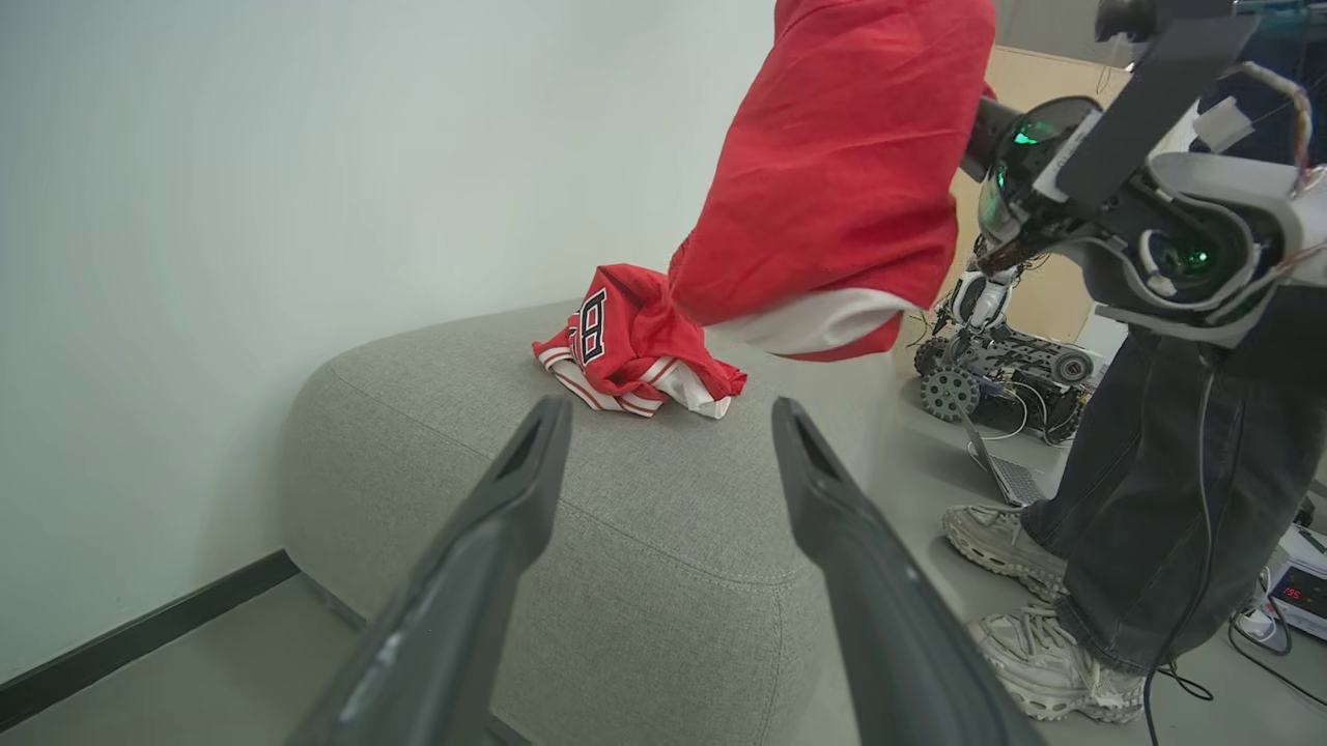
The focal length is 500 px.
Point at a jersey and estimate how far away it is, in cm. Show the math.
Pixel: (626, 347)
Edge pixels: (581, 302), (718, 418)
Apparent span = √((718 - 581)² + (418 - 302)²) = 180 px
True span ≈ 17.1 cm
Depth = focal length × true span / apparent span = 500 × 17.1 / 180 = 47.5 cm
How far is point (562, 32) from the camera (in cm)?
61.5
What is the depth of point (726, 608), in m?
0.34
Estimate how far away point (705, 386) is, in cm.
46.7
